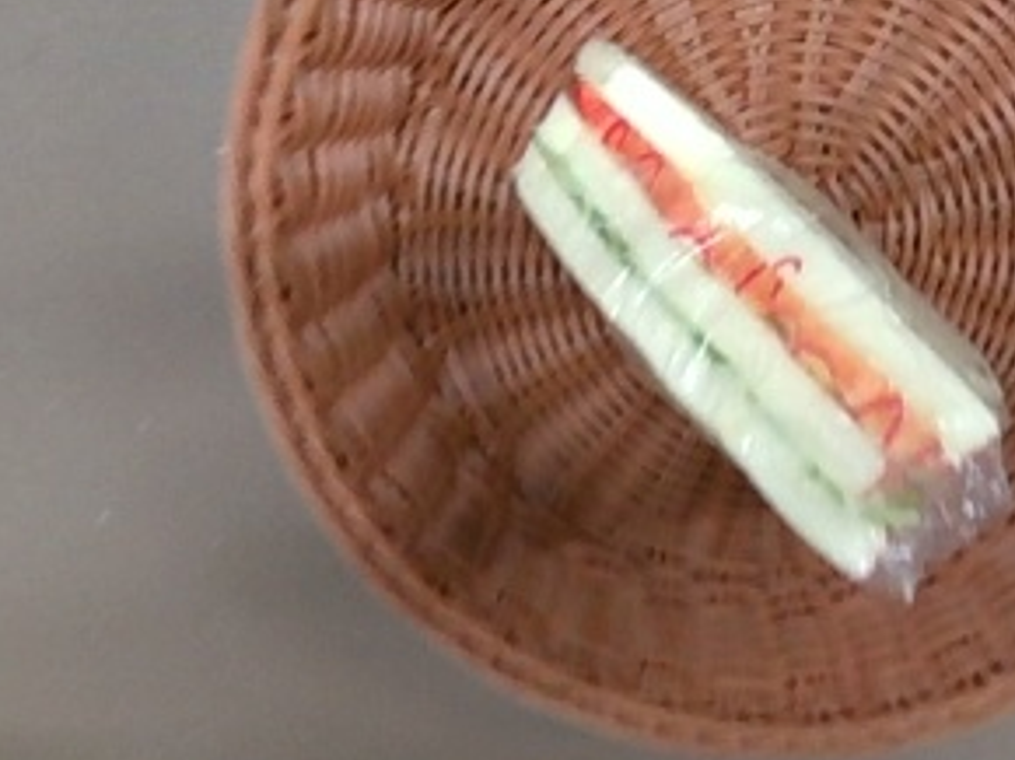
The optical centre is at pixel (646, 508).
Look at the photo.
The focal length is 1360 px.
Q: Give three numbers, x, y, z, in m: the position of the pale triangular sandwich wedge relative to the camera, with axes x right, y down, z forward.
A: [0.026, -0.041, 0.310]
